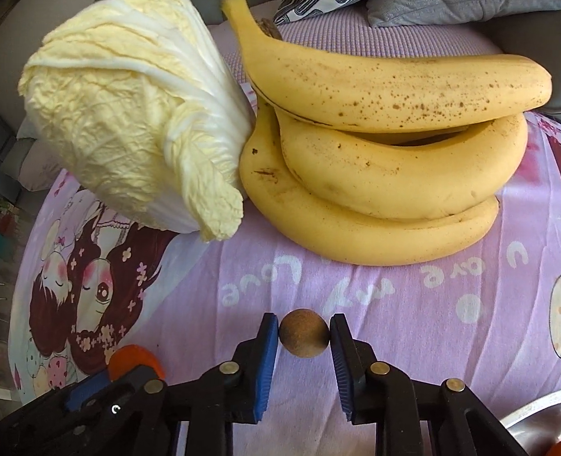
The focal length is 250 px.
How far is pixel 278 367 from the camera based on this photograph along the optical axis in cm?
13.2

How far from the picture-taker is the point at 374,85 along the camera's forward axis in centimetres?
8.3

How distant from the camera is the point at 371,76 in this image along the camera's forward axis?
8.2 centimetres

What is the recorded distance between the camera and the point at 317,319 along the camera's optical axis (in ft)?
0.375

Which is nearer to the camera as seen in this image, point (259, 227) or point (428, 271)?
point (428, 271)

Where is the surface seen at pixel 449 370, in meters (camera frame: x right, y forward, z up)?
(0.094, 0.100, -0.077)

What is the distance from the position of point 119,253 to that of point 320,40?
0.362 meters

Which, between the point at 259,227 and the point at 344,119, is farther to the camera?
the point at 259,227

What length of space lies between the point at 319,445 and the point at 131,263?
0.206m

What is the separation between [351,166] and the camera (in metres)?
0.107

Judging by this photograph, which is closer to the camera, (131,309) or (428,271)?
(428,271)

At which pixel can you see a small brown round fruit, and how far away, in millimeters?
[303,338], 109 millimeters

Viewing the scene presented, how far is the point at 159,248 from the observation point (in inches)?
7.75

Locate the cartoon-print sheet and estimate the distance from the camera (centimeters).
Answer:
[420,293], 12.8 centimeters

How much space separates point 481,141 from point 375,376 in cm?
12.3

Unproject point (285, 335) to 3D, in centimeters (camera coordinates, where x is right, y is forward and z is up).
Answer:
(0.2, 11.4, -5.2)

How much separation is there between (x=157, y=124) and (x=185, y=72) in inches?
0.89

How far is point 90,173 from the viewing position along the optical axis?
0.086 meters

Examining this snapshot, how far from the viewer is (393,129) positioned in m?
0.097
